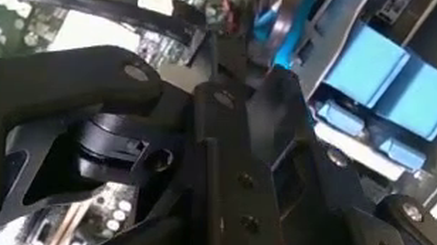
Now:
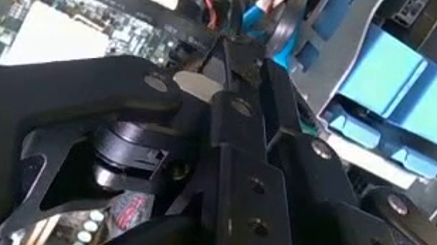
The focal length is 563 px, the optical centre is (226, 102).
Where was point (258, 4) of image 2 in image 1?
[273, 8]
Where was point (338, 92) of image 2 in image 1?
[323, 82]
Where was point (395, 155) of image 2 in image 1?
[382, 146]
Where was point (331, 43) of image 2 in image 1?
[325, 39]
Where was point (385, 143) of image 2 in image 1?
[376, 135]
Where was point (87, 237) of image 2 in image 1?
[115, 225]
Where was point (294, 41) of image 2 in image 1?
[296, 39]
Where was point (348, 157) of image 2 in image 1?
[336, 145]
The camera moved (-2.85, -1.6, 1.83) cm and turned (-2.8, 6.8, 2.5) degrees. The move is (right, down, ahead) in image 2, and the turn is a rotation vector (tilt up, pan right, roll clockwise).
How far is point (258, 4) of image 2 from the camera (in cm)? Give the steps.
Same point in image 1: (273, 8)
Lens distortion: small
Corrected for the turn = (273, 8) rotated by (2.8, -6.8, -2.5) degrees = (201, -21)
Disparity in x = 201 - 258 = -57 px
Pixels from centre = 201 - 226 = -25 px
Depth = (focal length * move right - pixels from centre * move ahead) / disparity = (563 * (-2.85) - (-25) * 1.83) / (-57) = (-1604.55 - (-45.75)) / (-57) = -1558.8 / (-57) = 27.3 cm
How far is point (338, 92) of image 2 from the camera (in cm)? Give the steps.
Same point in image 1: (323, 82)
Lens distortion: small
Corrected for the turn = (323, 82) rotated by (2.8, -6.8, -2.5) degrees = (254, 52)
Disparity in x = 254 - 338 = -84 px
Pixels from centre = 254 - 226 = 28 px
Depth = (focal length * move right - pixels from centre * move ahead) / disparity = (563 * (-2.85) - 28 * 1.83) / (-84) = (-1604.55 - 51.24) / (-84) = -1655.79 / (-84) = 19.7 cm
